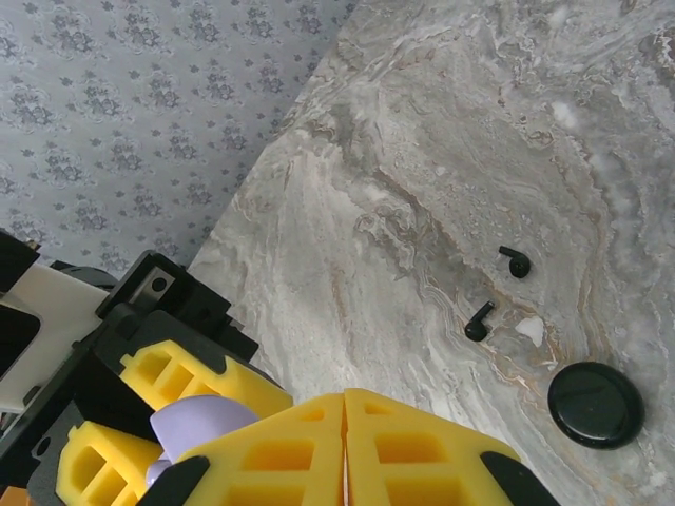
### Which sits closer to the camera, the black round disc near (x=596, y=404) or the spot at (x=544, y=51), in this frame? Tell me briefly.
The black round disc near (x=596, y=404).

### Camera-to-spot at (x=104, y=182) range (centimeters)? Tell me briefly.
About 64.2 cm from the camera.

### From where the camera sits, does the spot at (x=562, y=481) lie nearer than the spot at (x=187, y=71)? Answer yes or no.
Yes.

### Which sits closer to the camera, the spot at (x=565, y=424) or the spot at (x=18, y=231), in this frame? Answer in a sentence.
The spot at (x=565, y=424) sits closer.

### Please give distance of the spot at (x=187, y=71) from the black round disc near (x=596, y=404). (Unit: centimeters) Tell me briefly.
approx 65.7 cm

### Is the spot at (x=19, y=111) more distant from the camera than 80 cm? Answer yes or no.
No.

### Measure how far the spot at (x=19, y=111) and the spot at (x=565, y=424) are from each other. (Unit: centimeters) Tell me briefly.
roughly 70.7 cm

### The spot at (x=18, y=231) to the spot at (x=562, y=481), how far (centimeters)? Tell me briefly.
Estimated: 73.8 cm.

